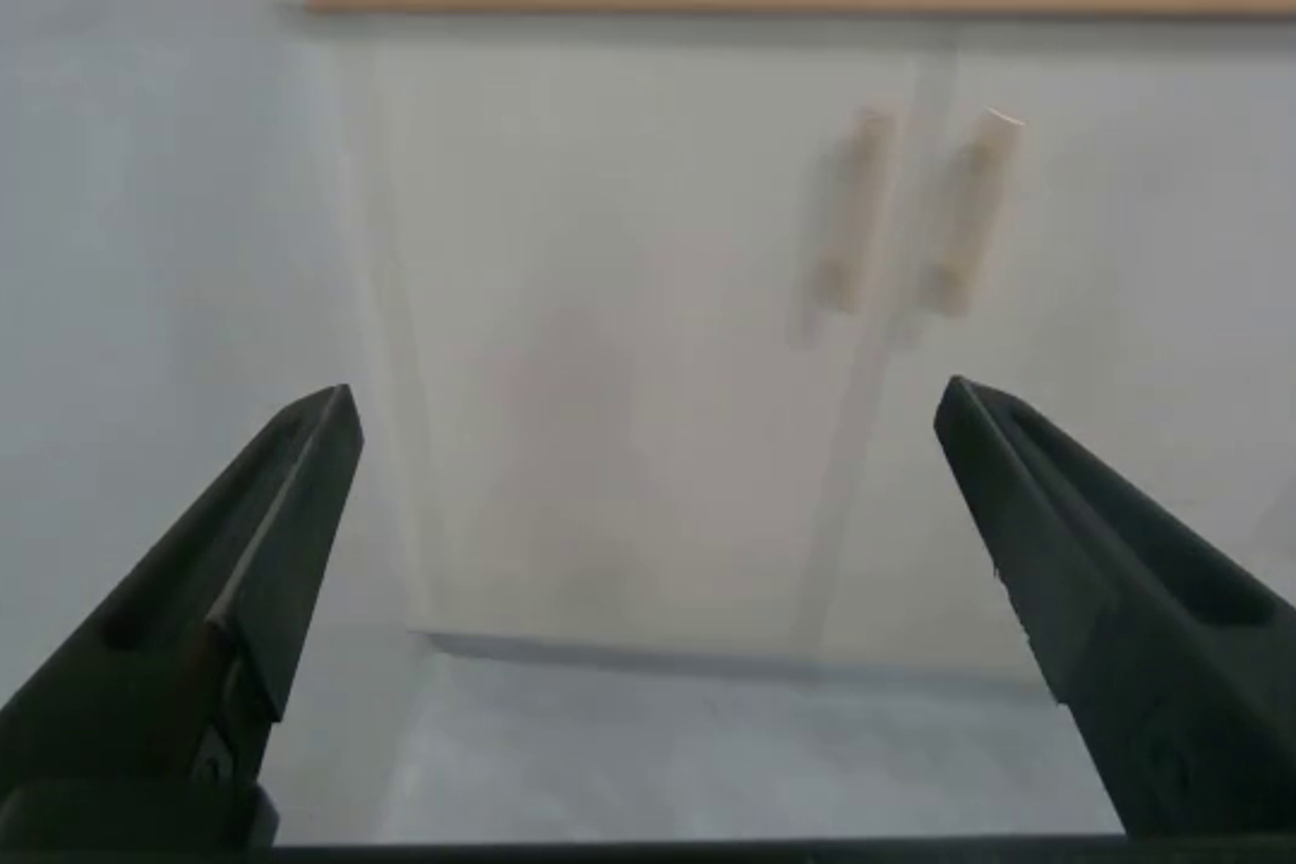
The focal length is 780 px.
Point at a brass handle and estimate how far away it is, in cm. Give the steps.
Location: (990, 152)
Edges: (945, 294), (999, 114)
Size in pixels = sqrt((999 - 945)**2 + (294 - 114)**2) = 188 px
Physical size ~ 12.9 cm
Depth = focal length * physical size / size in pixels = 780 * 12.9 / 188 = 53.5 cm
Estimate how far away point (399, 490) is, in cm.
76.7
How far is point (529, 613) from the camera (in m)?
0.87
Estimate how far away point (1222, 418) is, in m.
0.64
